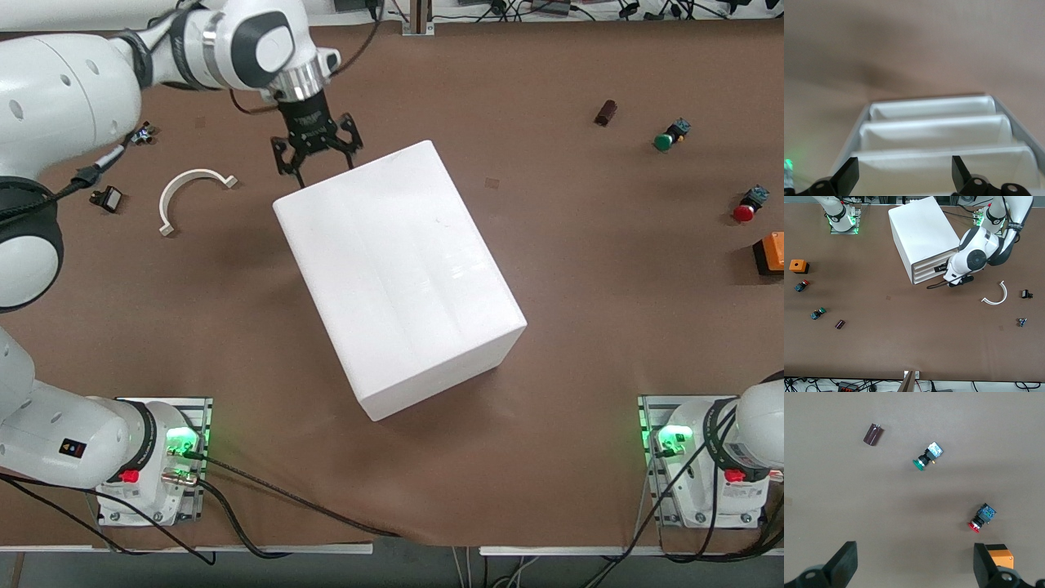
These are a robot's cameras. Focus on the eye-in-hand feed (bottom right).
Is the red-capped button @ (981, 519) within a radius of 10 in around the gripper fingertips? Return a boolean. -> false
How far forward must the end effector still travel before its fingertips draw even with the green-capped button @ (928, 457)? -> About 35.8 cm.
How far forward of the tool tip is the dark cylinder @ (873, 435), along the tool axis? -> About 35.8 cm, forward only.
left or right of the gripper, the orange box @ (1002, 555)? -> Hmm, right.
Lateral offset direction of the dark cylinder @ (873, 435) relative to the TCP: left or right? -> Left!
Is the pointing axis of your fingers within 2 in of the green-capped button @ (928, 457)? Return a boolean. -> false
